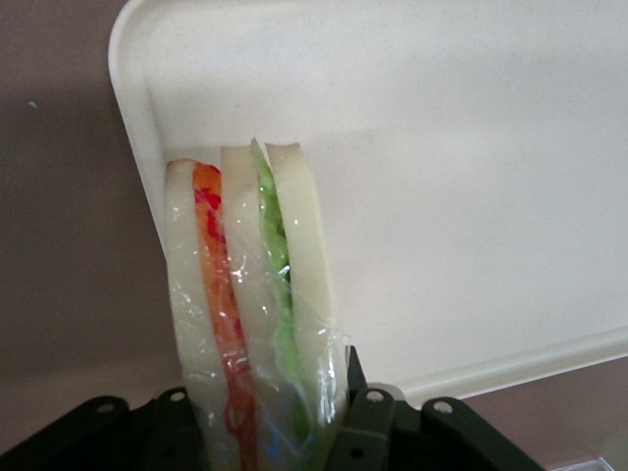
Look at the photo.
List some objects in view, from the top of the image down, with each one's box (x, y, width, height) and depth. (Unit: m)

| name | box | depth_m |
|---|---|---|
| white tray | [109, 0, 519, 404] | 0.212 |
| clear plastic object | [166, 141, 180, 330] | 0.118 |

